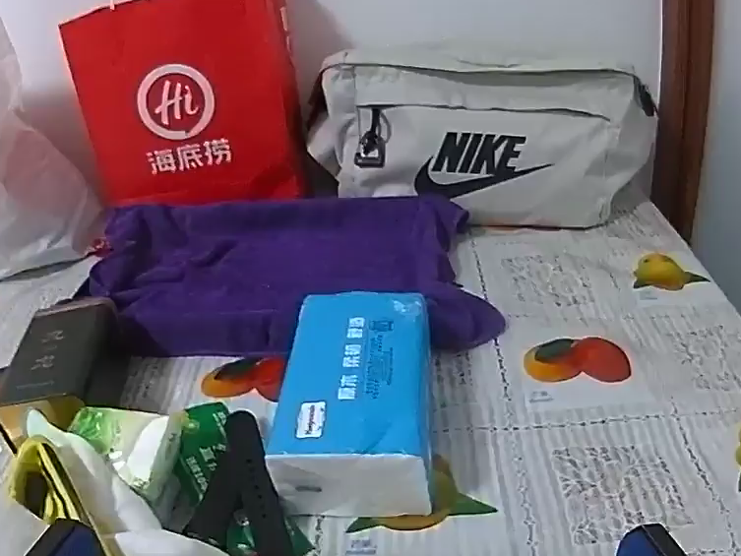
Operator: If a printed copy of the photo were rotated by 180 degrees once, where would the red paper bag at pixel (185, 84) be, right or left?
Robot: right
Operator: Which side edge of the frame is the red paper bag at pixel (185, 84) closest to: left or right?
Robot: left
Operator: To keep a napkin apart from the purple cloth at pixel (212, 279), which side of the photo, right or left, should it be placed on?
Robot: right
